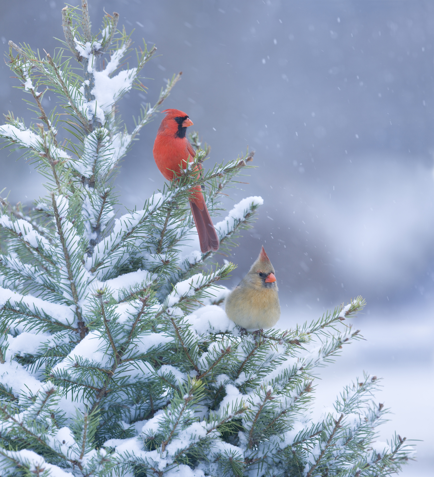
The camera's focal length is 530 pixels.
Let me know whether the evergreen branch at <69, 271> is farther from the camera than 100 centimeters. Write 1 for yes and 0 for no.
0

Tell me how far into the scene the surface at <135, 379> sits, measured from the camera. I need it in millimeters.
Around 758 millimeters.

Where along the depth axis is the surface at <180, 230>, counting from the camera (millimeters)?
Around 954 millimeters.

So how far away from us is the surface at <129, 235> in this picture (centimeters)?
Around 82.5 centimeters.

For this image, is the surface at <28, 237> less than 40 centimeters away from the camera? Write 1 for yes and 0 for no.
0

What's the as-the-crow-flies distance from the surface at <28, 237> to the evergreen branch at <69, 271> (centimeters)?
Around 9.2 centimeters.

